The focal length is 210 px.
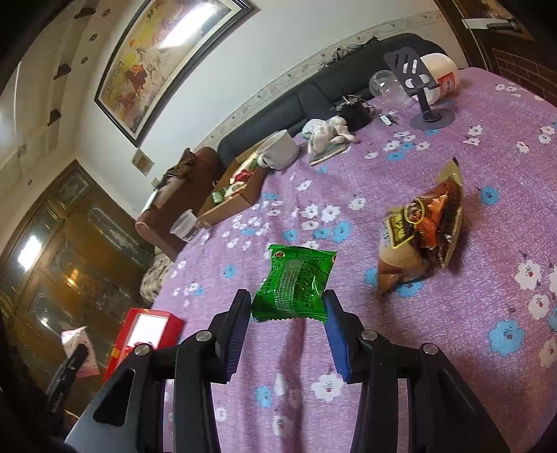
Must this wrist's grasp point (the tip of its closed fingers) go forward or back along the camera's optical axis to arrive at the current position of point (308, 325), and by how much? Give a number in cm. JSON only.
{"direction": "forward", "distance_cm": 4.8}

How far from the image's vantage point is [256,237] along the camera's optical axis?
328 mm

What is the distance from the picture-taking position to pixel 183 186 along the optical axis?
143.3 cm

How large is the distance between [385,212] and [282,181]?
10.05 inches

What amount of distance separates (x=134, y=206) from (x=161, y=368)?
11.774 feet

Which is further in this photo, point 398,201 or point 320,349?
point 398,201

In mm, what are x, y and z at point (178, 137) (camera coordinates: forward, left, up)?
(1766, 1053, 1020)

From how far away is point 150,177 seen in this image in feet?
7.33

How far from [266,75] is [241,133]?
51.2cm

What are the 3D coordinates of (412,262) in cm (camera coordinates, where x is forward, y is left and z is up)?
(12.5, -8.5, -1.5)

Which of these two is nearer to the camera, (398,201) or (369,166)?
(398,201)

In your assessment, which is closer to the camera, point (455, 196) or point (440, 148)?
point (455, 196)

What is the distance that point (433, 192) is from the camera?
4.81 inches

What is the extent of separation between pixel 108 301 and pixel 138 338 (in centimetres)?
285.4

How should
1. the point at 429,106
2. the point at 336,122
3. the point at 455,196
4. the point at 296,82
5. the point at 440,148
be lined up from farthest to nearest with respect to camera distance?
the point at 296,82, the point at 336,122, the point at 429,106, the point at 440,148, the point at 455,196

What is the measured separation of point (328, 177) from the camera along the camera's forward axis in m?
0.31

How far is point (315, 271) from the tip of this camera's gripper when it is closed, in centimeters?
2.5

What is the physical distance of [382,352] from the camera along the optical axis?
64mm

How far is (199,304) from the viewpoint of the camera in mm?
315

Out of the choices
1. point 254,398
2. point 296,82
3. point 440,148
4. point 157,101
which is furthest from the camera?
point 157,101

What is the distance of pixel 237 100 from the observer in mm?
1436

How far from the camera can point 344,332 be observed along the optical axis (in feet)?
0.26

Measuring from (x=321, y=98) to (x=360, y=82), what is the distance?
0.27m

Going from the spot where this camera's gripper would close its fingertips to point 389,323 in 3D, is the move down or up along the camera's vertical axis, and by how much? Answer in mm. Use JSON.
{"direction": "down", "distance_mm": 24}

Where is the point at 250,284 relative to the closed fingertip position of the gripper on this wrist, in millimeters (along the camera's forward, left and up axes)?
(136, 44, -19)

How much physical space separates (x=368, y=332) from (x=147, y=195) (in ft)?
10.40

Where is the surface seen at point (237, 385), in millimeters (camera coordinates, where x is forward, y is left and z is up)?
(173, 46, -144)
